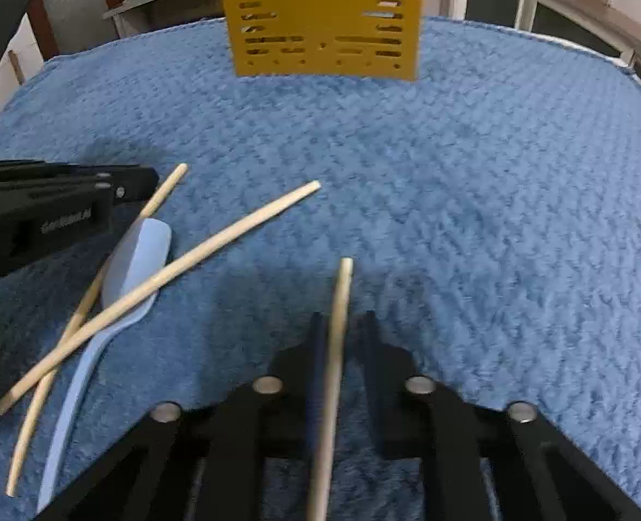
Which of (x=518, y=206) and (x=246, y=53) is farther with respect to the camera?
(x=246, y=53)

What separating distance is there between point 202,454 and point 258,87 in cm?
24.5

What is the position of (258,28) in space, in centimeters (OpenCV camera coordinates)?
(-5.2, -17.9, 21.3)

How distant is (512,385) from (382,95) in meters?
0.202

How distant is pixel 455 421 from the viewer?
0.211 ft

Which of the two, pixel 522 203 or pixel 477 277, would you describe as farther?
pixel 522 203

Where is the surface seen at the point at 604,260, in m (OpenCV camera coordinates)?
(0.149, 0.003, 0.131)

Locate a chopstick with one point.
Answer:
[333,367]

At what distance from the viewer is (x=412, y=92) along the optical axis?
0.217 meters

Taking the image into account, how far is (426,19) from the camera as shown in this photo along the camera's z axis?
12.41 inches

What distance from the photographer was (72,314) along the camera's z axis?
0.137 m

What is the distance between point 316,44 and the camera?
0.216 metres

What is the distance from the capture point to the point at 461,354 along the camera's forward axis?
0.387 feet

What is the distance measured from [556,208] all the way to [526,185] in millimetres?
22

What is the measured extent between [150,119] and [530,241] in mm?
275

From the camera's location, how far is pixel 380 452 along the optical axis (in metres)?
0.069

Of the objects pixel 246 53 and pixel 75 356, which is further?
pixel 246 53

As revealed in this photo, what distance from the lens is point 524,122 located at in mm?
194
